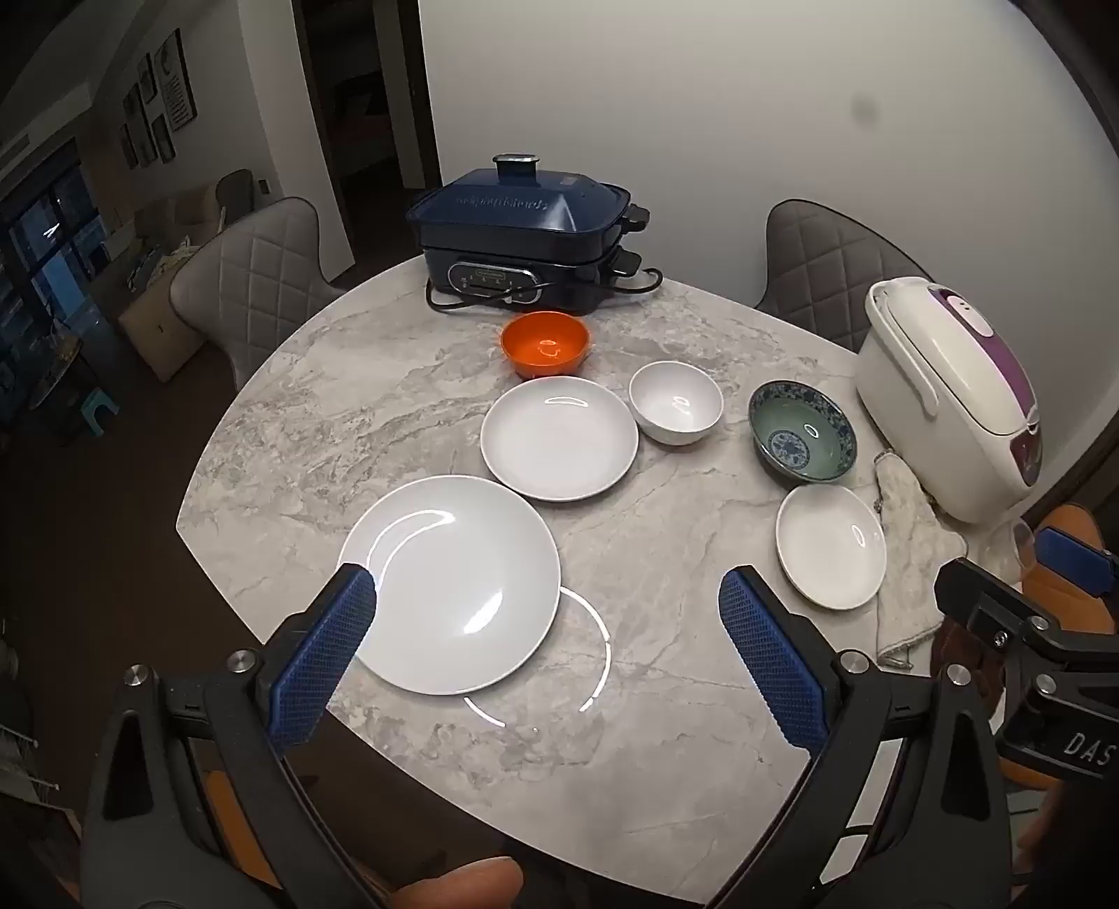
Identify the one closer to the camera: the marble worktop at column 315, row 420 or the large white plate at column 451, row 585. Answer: large white plate
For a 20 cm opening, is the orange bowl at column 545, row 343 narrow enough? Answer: Yes
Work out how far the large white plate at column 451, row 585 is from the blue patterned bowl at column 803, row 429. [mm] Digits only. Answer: 442
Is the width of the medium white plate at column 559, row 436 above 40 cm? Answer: No
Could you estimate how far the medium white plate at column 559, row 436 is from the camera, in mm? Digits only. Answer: 491
